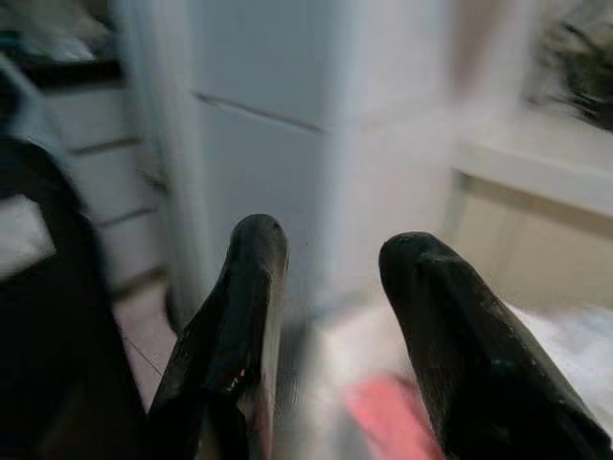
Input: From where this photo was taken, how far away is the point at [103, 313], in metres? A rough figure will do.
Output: Roughly 0.40m from the viewpoint.
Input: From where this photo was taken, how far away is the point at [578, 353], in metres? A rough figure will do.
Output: Roughly 0.27m from the viewpoint.
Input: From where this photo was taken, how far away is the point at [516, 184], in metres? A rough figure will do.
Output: Roughly 0.38m from the viewpoint.
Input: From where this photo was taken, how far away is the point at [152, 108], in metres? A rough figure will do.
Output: Roughly 0.29m from the viewpoint.
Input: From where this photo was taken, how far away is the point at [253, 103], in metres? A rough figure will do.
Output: Roughly 0.23m from the viewpoint.
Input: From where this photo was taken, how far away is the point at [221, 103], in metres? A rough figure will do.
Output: Roughly 0.25m from the viewpoint.
